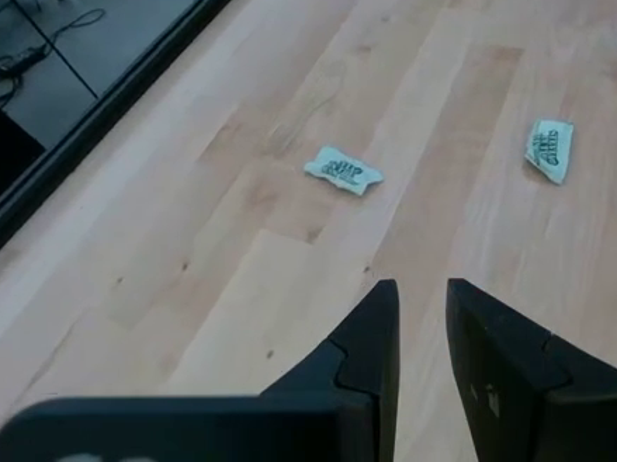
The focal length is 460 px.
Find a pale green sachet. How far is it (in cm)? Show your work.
Pixel: (548, 145)
Opposite edges: (528, 146), (568, 154)
Apparent size = √((568 - 528)² + (154 - 146)²) = 41 px
True size ≈ 3.0 cm
Distance from the camera = focal length × true size / apparent size = 460 × 3.0 / 41 = 33.7 cm
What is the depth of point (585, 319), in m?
0.274
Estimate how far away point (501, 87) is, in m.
0.394
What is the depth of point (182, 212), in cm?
36.6
